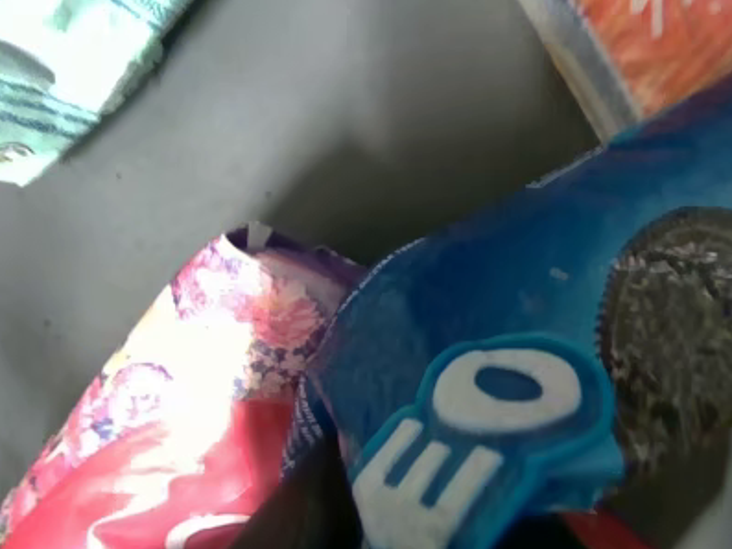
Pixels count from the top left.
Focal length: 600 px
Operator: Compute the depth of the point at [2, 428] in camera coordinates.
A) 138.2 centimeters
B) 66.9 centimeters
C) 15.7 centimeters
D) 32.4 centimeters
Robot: C
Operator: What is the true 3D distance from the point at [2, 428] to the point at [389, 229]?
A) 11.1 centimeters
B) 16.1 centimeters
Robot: A
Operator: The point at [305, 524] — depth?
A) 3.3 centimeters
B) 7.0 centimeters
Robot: B
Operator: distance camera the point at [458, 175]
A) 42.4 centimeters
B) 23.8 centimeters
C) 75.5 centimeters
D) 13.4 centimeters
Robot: D
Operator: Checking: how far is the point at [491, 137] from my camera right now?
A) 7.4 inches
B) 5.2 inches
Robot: B
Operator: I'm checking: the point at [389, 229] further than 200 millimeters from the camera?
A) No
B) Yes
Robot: A
